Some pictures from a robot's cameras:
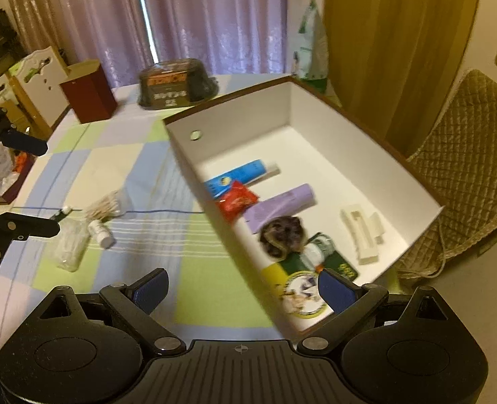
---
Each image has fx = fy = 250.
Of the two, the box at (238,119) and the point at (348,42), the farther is the point at (348,42).
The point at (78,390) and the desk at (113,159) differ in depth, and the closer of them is the point at (78,390).
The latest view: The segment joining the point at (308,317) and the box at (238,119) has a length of 34.0 centimetres.
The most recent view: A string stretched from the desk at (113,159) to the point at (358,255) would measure 50.2 centimetres.
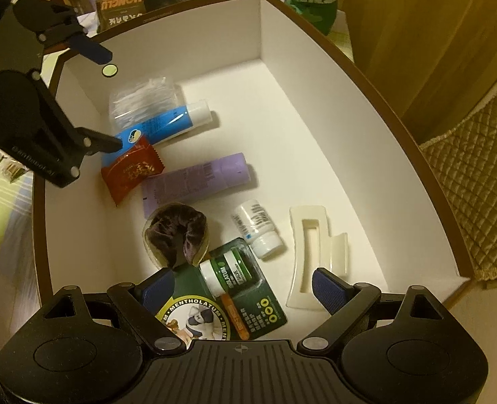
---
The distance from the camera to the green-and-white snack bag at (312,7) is 27.7 centimetres.
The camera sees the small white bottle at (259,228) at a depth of 20.9 centimetres.
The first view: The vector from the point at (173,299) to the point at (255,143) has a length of 31.8 centimetres.
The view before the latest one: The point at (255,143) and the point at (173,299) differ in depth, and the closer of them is the point at (173,299).
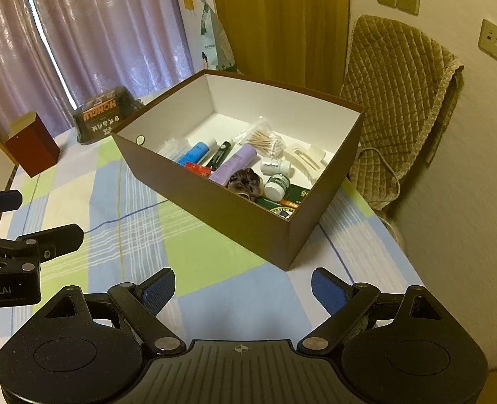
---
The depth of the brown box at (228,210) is 29.3 centimetres.
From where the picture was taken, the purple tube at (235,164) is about 42.4 centimetres away.
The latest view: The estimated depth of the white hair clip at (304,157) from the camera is 43.1 centimetres.
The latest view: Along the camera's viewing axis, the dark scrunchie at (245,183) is 39.8 centimetres out.
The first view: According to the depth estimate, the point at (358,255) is 32.5 centimetres from the camera.
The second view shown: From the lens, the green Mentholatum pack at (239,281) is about 19.4 centimetres away.
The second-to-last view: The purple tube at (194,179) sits 23.2 centimetres from the camera.
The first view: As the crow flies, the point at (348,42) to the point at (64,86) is 76.8 centimetres.
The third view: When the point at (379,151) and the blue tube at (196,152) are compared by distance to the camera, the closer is the blue tube at (196,152).
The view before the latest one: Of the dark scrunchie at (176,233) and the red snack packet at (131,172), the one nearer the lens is the dark scrunchie.
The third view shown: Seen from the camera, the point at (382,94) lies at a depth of 68.5 centimetres.
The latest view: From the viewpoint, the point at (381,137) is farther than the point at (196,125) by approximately 21.4 centimetres.
